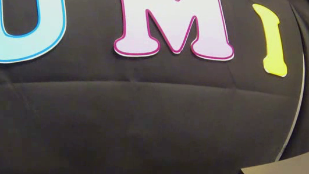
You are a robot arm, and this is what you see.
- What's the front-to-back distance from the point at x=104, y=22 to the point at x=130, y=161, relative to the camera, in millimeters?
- 78 millimeters
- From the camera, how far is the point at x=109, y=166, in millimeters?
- 502 millimeters
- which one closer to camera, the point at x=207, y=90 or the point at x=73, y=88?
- The point at x=73, y=88
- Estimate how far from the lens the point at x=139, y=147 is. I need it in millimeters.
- 515 millimeters
